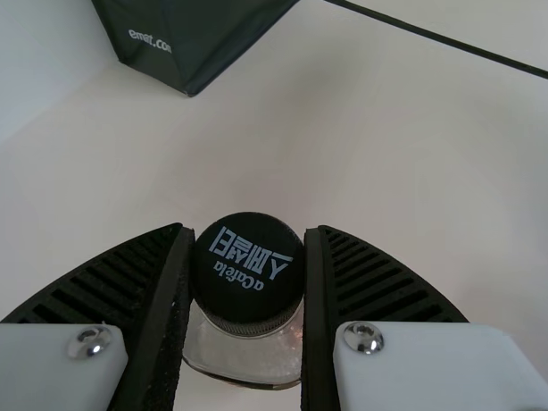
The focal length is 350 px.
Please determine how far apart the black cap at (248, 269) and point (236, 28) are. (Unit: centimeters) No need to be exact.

42

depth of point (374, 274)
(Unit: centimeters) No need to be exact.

10

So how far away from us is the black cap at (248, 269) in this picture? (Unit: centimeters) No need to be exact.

11

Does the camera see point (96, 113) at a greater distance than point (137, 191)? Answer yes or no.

yes

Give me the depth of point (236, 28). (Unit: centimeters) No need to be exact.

45

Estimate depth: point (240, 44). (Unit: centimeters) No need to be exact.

47

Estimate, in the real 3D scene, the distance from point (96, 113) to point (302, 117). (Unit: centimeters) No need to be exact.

25

